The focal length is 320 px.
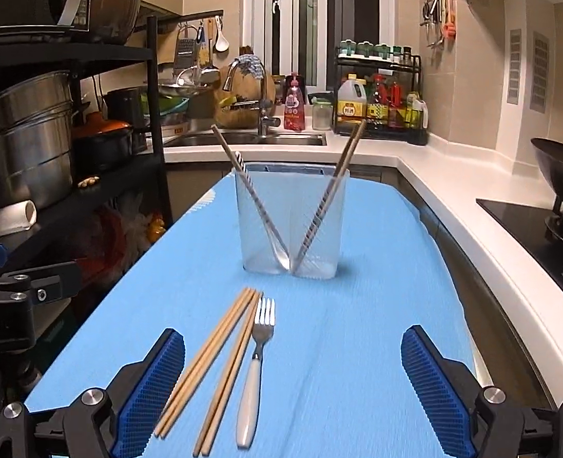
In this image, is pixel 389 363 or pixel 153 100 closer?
pixel 389 363

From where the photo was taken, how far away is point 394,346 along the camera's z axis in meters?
0.324

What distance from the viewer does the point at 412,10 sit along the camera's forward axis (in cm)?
119.1

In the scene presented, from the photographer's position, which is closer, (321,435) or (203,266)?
(321,435)

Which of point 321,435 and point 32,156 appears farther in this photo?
point 32,156

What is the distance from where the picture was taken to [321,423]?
24.1cm

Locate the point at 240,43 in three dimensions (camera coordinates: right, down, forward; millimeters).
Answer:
(-209, -931, 1373)

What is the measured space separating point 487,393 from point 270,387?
253mm

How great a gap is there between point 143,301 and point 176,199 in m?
0.784

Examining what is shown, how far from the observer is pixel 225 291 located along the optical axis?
0.425m

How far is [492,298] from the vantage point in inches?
15.67

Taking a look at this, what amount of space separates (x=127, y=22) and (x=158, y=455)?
100.9cm

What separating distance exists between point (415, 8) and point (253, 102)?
0.963 m

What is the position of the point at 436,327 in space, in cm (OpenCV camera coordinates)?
(19.4, 12.1, 34.7)

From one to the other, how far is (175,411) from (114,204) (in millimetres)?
1006

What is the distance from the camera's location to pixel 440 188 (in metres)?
0.673

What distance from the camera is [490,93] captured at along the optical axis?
0.910 metres

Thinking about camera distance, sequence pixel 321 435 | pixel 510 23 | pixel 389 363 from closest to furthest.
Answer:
pixel 321 435 < pixel 389 363 < pixel 510 23

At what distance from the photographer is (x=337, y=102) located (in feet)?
4.265

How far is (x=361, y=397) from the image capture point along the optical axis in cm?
26.5

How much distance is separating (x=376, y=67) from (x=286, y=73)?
18.89 inches

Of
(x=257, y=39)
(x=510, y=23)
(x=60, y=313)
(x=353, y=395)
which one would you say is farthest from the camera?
(x=257, y=39)

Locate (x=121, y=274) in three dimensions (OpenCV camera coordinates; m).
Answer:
(-0.528, 0.142, 0.938)
